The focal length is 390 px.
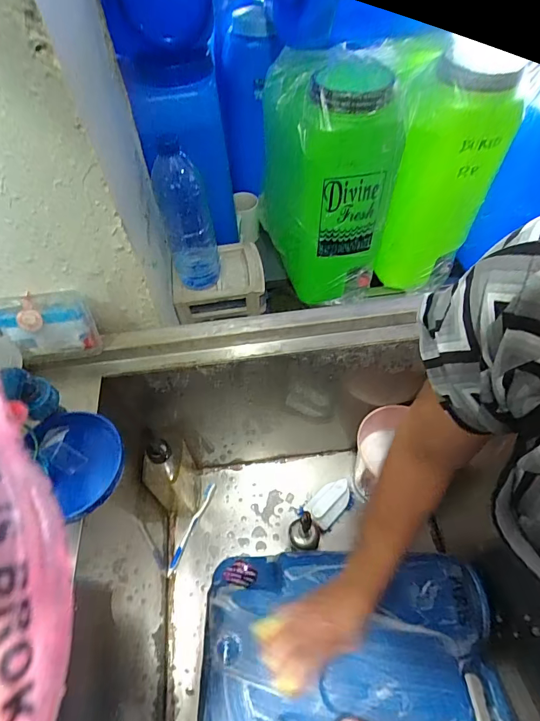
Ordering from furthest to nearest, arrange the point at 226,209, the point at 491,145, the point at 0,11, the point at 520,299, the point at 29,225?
1. the point at 226,209
2. the point at 491,145
3. the point at 29,225
4. the point at 0,11
5. the point at 520,299

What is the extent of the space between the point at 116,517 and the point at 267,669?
16.87 inches

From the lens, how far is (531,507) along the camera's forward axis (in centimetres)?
29.8

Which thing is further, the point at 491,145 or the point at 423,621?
the point at 491,145

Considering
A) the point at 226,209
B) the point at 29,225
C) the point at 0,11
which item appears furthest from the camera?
the point at 226,209

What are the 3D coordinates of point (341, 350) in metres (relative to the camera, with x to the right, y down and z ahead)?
(0.099, -0.014, 0.547)

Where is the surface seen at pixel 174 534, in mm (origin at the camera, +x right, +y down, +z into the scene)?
(-188, 342, 772)

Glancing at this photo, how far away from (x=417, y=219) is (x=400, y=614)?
653 millimetres

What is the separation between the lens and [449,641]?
524mm

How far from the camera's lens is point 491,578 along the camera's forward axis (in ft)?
2.036

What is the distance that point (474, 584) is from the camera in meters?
0.588

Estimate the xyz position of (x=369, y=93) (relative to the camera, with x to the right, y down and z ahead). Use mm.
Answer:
(141, -377, 556)

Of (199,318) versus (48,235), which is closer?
(48,235)

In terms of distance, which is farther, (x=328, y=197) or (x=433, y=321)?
(x=328, y=197)

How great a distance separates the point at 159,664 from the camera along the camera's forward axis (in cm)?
66.2

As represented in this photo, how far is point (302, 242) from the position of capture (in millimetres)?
742

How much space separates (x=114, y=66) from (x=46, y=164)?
196 mm

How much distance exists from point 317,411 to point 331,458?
10.8cm

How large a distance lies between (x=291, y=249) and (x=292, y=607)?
1.928 feet

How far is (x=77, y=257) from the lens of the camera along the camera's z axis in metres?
0.449

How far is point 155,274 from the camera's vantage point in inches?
25.03

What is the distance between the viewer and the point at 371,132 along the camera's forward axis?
0.619 m

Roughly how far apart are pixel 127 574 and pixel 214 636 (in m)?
0.293
